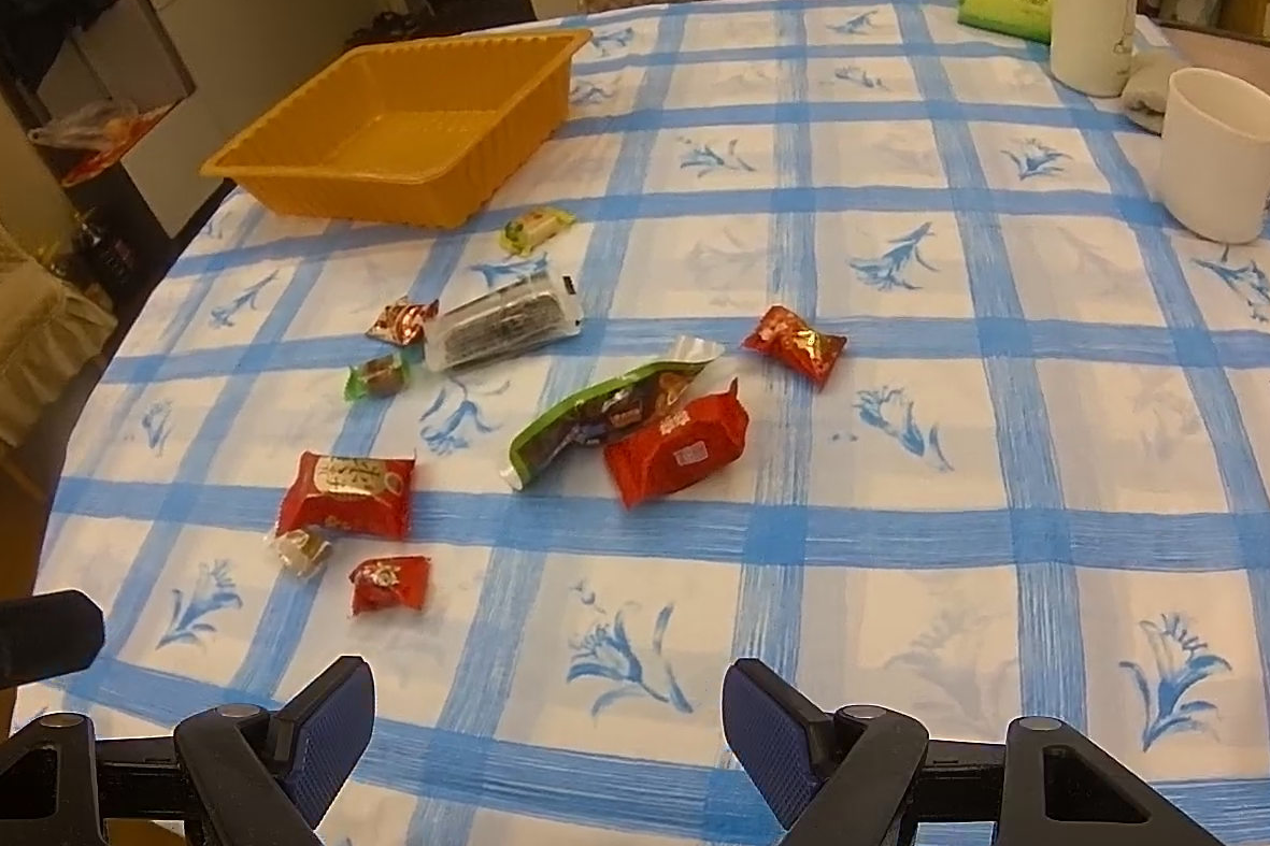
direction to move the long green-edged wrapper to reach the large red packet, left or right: left
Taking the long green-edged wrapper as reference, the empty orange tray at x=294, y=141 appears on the left side in the photo.
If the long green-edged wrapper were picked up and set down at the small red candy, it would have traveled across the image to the left.
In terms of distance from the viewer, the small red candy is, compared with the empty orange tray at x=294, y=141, closer.
